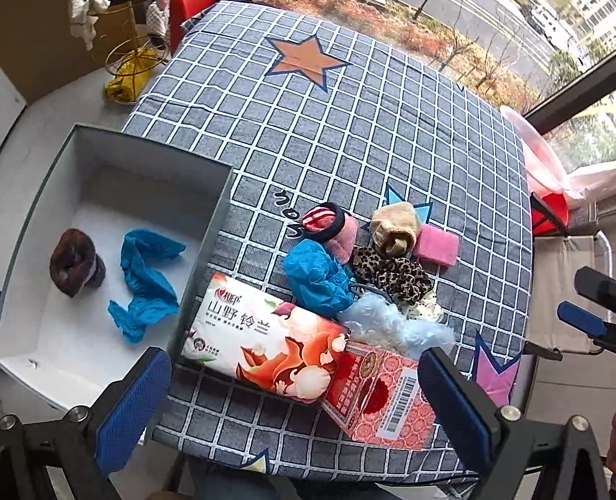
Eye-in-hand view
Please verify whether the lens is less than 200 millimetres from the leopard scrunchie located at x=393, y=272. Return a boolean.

False

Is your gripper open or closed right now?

It's open.

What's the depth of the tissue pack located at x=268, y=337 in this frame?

276 millimetres.

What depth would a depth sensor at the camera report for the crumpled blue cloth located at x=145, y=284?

296 millimetres.

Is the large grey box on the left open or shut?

It is open at the top, so its contents can be seen.

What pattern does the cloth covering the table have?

It has a grid of white lines on a dark grey background, with colored stars here and there.

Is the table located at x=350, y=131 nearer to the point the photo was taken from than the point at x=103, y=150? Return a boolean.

False

